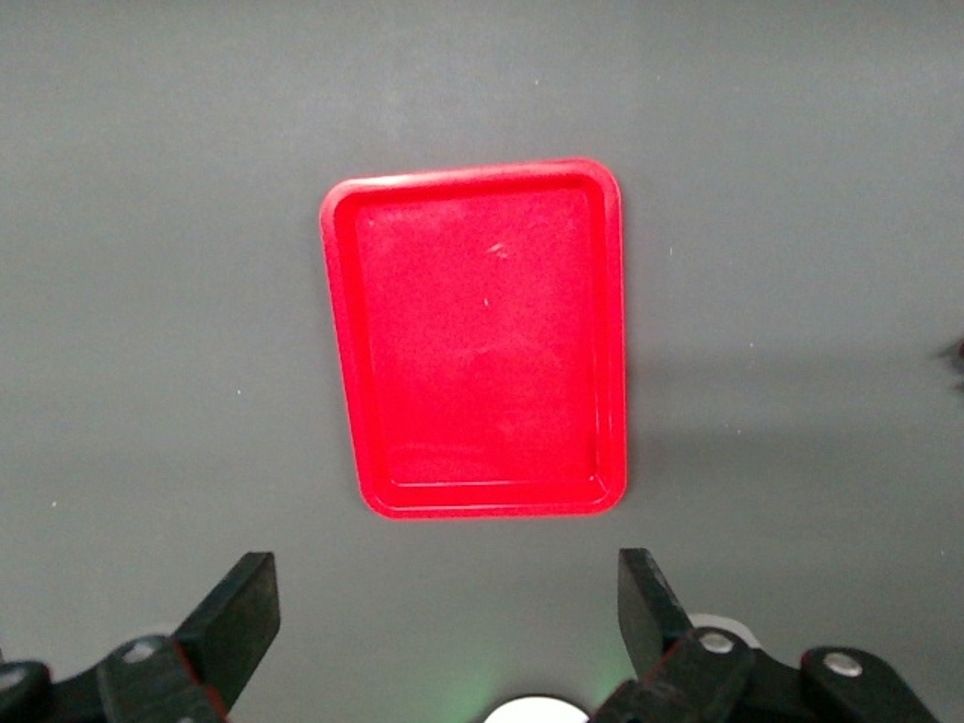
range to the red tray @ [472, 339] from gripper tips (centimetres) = 41
